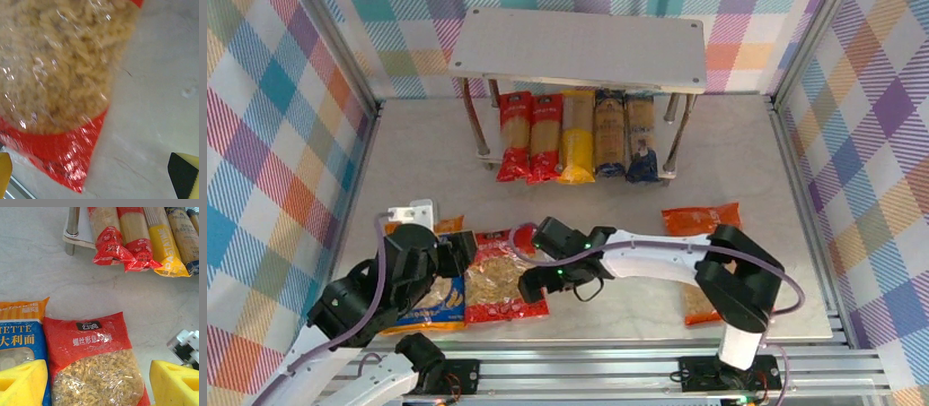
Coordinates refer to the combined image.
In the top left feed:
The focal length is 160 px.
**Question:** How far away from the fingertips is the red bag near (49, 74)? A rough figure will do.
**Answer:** 0.06 m

